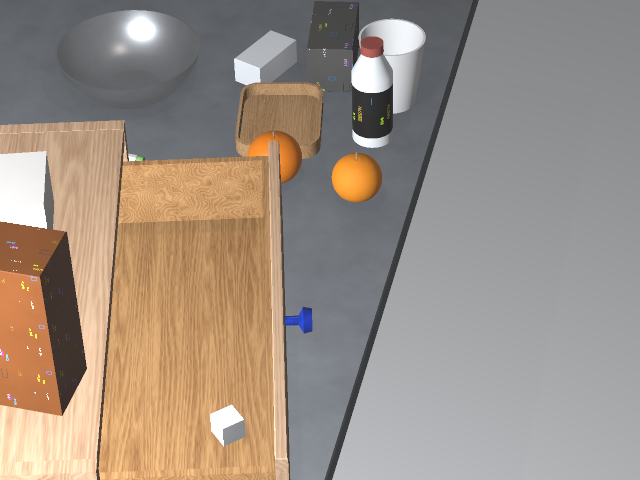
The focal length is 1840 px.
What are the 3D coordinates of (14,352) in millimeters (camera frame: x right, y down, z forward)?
(-275, 101, 1650)

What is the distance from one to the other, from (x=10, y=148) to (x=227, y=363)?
13.64 inches

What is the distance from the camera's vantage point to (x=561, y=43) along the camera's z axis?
375.8 centimetres

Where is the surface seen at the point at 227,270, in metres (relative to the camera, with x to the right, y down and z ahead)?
(-0.102, 0.034, 2.024)

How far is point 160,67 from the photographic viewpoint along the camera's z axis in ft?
8.41

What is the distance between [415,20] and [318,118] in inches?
11.77

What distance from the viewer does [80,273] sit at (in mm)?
1843

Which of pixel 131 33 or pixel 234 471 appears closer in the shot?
pixel 234 471

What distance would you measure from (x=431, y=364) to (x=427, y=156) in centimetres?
70.3

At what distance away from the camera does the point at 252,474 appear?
1.68 meters

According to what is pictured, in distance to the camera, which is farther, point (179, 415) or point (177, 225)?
point (177, 225)

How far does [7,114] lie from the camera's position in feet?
8.20

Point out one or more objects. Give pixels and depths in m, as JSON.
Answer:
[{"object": "block", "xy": [26, 189], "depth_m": 1.839}, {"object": "tray", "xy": [280, 114], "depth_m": 2.479}]

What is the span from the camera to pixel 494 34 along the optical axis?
12.433ft

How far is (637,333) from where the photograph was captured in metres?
3.09

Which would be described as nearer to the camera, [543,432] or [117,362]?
[117,362]

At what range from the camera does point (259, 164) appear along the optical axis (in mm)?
2044

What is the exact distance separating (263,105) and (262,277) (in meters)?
0.53
